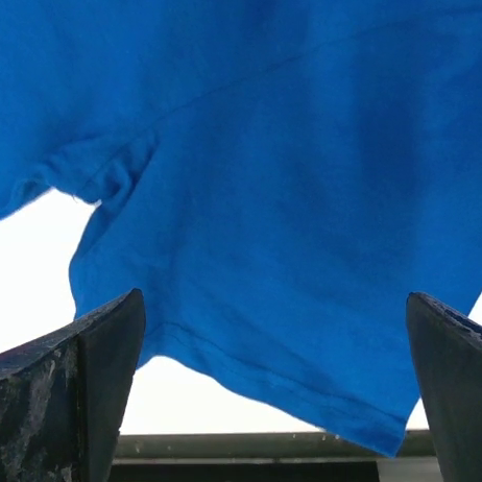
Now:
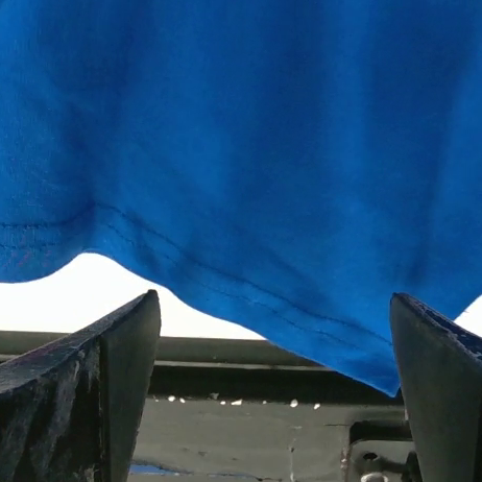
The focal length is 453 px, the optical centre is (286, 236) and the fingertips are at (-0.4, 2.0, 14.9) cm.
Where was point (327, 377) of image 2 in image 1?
[319, 468]
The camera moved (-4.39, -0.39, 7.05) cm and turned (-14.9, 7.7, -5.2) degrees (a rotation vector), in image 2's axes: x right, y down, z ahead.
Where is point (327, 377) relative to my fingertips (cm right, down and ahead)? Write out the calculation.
Same point in image 1: (319, 468)
Lens distortion: small
With the camera's turn undone = (319, 468) rotated by (14.9, -7.7, 5.2) degrees = (243, 334)
Shift in x = 243 - 327 = -84 px
Pixels from centre = 243 - 286 = -43 px
Depth = (focal length * move right - pixels from centre * move ahead) / shift = (453 * (-4.39) - (-43) * 7.05) / (-84) = (-1988.67 - (-303.15)) / (-84) = -1685.52 / (-84) = 20.1 cm
Right of the camera = (x - centre x) * depth / focal length = (327 - 286) * 20.1 / 453 = 1.8 cm
Down from the camera = (y - centre y) * depth / focal length = (377 - 236) * 20.1 / 453 = 6.3 cm
From the fingertips = (right, down, depth) - fingertips = (1.8, 6.3, 20.1) - (-0.4, 2.0, 14.9) = (2.2, 4.3, 5.2) cm
Between the fingers? no
